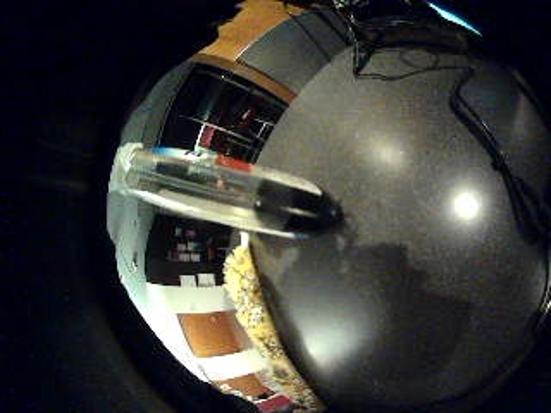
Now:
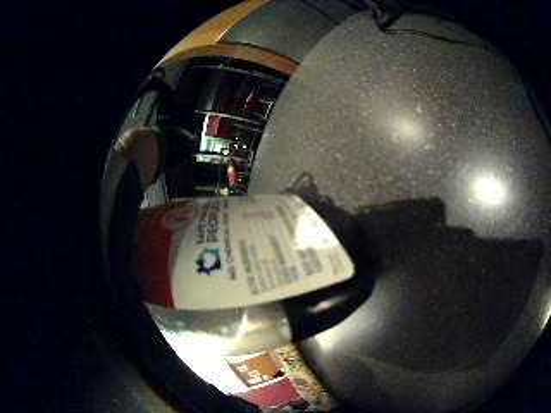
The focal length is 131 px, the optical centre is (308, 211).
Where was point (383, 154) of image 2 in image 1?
[336, 158]
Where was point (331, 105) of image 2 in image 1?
[313, 132]
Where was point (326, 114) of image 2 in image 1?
[309, 137]
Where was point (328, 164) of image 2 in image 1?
[308, 167]
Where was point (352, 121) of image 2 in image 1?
[323, 142]
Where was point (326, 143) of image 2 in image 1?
[307, 155]
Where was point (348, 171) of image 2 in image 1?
[319, 170]
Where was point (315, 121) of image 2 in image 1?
[302, 142]
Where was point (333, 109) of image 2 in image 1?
[313, 134]
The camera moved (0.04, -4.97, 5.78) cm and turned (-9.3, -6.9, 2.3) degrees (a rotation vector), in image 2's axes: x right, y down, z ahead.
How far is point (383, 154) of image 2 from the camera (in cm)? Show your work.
In image 1: (336, 158)
Lens distortion: too large to triangulate
Depth by eye ≈ 7.0 cm
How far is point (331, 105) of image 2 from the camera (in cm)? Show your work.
In image 1: (313, 132)
Lens distortion: too large to triangulate
Depth by eye ≈ 10.4 cm
